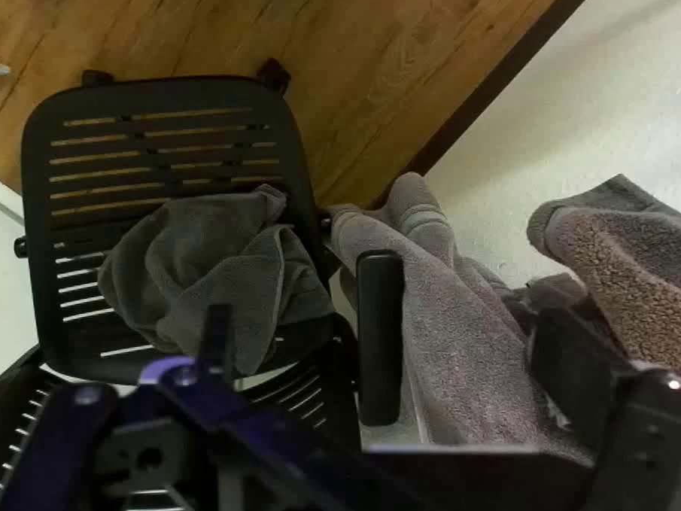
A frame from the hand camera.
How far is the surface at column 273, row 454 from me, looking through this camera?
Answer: About 8 cm
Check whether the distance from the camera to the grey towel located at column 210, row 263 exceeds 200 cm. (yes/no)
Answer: No
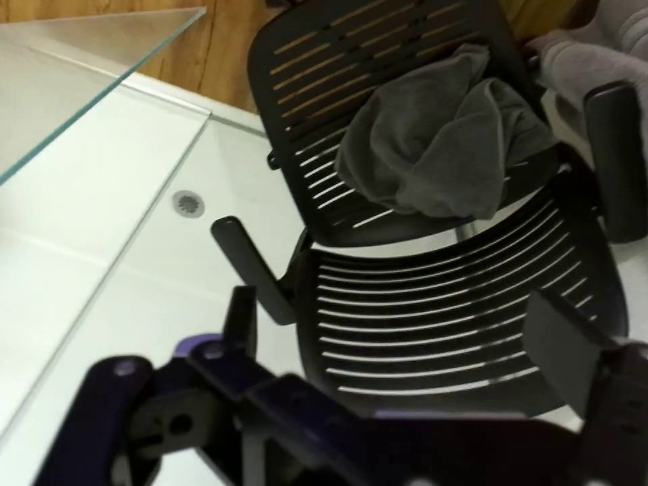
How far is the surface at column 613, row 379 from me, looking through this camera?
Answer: About 10 cm
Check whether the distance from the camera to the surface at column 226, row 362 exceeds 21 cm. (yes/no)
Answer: No
